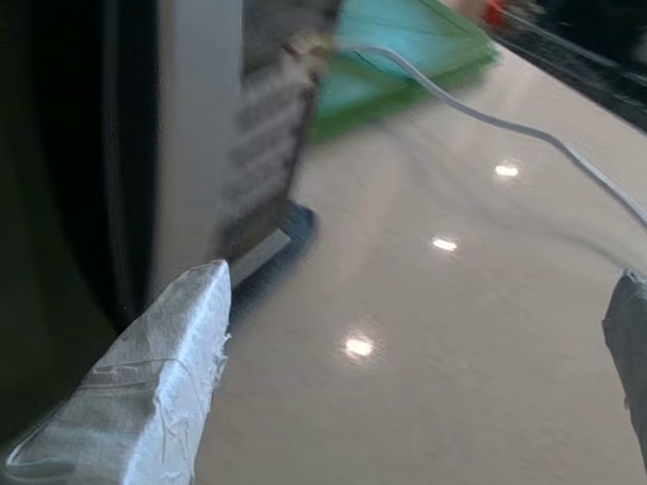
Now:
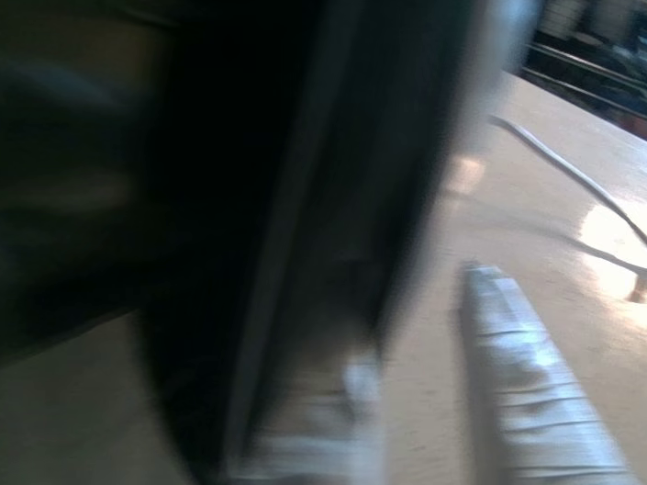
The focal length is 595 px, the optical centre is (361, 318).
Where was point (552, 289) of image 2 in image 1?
[569, 292]
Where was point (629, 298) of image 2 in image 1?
hidden
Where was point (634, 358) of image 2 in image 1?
hidden
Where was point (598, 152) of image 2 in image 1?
out of view
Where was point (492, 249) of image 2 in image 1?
[520, 250]
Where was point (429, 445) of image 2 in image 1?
[421, 394]
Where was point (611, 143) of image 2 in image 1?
out of view
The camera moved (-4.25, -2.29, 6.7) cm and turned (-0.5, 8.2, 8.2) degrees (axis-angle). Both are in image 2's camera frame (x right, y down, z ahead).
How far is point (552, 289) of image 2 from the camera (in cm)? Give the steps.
In image 1: (569, 292)
Lens distortion: small
With the camera's turn undone = (569, 292) rotated by (0.5, -8.2, -8.2) degrees = (472, 266)
Disparity in x = 472 - 552 = -80 px
Pixels from centre = 472 - 361 = 111 px
Depth = (focal length × move right - pixels from centre × move ahead) / disparity = (595 × (-4.25) - 111 × 6.7) / (-80) = (-2528.75 - 743.7) / (-80) = -3272.45 / (-80) = 40.9 cm
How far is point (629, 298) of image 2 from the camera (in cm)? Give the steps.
In image 1: hidden, so can't triangulate
Estimated depth ≈ 42.8 cm
